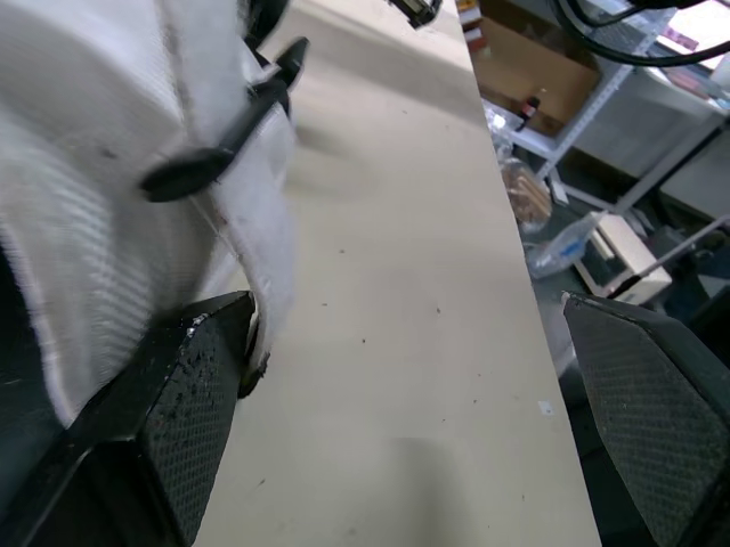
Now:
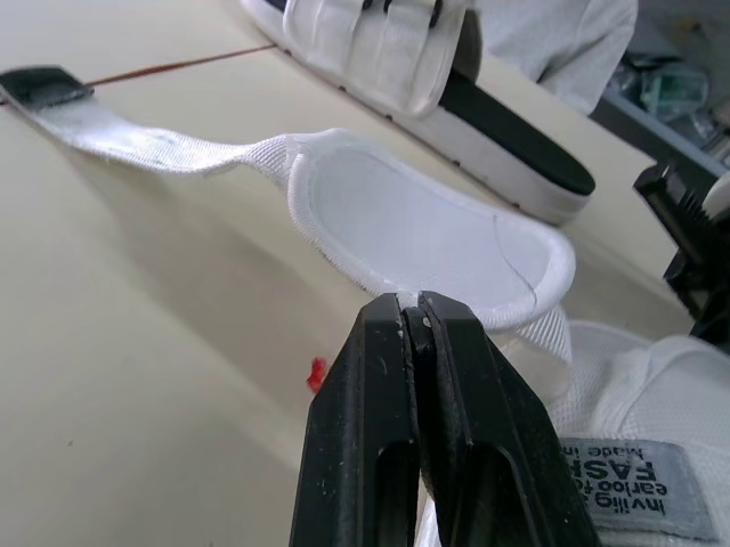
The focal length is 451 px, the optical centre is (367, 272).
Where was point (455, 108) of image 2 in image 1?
out of view
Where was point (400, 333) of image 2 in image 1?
on the gripper
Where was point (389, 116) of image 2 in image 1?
out of view
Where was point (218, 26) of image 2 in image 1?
out of view
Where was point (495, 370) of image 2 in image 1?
on the gripper
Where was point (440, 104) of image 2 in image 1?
out of view
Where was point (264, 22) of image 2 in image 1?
out of view
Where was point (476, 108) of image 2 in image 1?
out of view
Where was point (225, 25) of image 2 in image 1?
out of view
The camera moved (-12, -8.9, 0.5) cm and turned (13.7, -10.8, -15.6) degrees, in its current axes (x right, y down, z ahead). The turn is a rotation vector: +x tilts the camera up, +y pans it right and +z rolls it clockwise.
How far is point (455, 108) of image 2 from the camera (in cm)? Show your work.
In image 1: out of view, so can't triangulate
Estimated depth: about 26.0 cm
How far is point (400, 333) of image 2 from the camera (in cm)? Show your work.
In image 1: it moves with the camera, so can't triangulate
Estimated depth: about 7.3 cm
